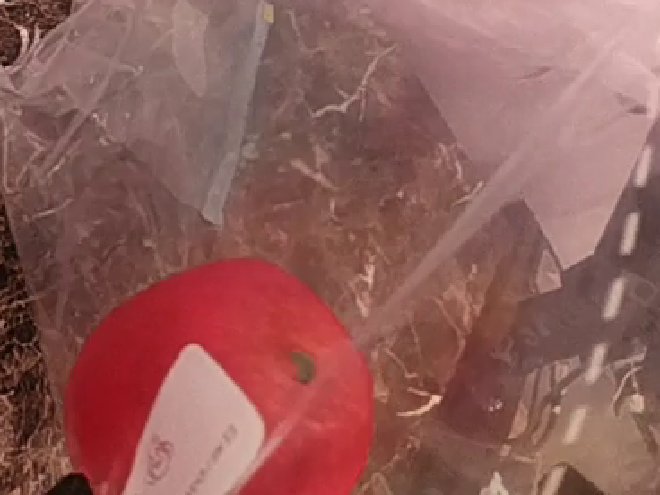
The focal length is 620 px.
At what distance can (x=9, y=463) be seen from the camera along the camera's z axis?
0.214m

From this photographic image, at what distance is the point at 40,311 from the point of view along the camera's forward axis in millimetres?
247

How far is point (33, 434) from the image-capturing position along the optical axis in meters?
0.226

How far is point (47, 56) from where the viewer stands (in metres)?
0.285

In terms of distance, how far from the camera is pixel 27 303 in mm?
243

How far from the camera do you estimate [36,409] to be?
0.231 m

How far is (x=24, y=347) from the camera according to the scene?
0.236 meters
